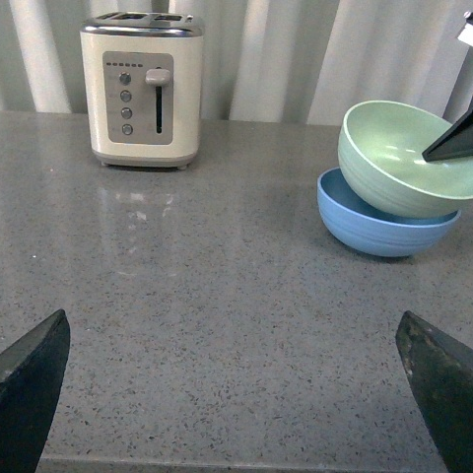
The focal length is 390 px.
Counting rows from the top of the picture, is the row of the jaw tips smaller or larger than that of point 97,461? smaller
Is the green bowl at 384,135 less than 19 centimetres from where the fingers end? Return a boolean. false
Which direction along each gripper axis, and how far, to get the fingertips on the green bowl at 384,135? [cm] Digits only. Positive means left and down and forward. -20.2, 4.3, 35.1
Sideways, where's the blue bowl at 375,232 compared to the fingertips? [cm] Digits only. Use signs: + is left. -15.5
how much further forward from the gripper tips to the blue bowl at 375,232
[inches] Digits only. 9.0
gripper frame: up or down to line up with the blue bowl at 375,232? down
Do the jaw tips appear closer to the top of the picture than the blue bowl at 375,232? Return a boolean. false
